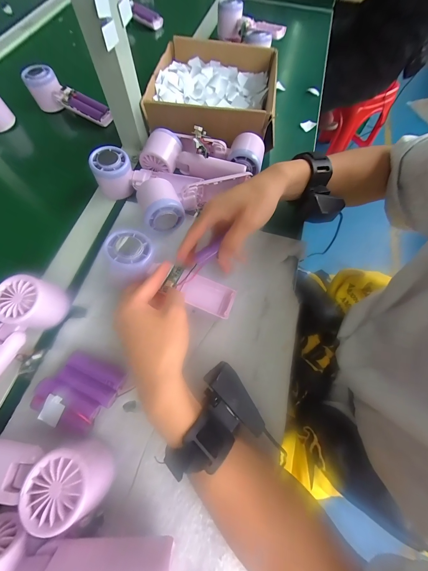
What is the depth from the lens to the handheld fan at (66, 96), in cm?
44.7
